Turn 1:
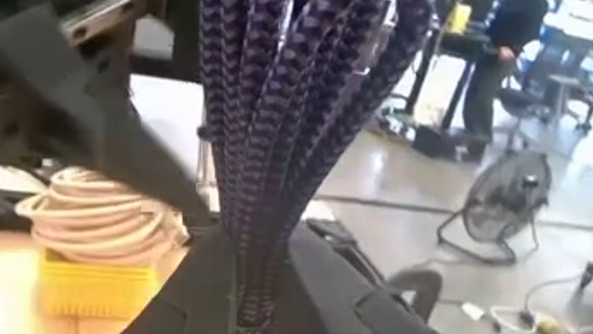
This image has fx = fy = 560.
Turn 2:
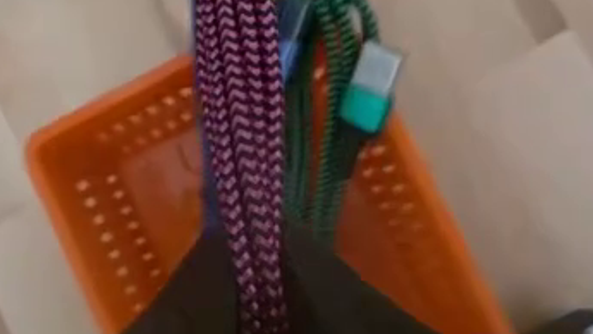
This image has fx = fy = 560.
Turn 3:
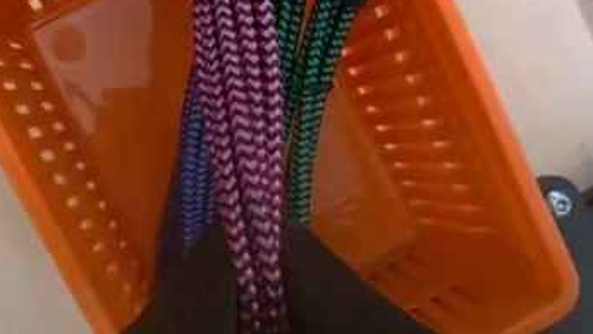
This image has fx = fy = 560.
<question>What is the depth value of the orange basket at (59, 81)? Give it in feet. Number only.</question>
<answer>0.6</answer>
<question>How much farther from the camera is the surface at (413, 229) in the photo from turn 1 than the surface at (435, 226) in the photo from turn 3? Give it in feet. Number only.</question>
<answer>10.6</answer>
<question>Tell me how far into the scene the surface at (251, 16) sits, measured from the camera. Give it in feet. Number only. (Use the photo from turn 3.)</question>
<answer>0.3</answer>
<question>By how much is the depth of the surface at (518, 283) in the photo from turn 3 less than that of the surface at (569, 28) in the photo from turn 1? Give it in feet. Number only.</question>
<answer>16.3</answer>
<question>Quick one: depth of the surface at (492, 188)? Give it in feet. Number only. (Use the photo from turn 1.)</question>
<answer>11.1</answer>
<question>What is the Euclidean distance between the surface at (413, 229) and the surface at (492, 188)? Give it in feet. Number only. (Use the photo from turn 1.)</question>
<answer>1.6</answer>
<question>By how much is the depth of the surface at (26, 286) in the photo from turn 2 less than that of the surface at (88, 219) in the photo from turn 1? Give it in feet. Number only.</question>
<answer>0.9</answer>
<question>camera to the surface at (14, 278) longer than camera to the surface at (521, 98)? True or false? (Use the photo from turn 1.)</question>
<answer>false</answer>
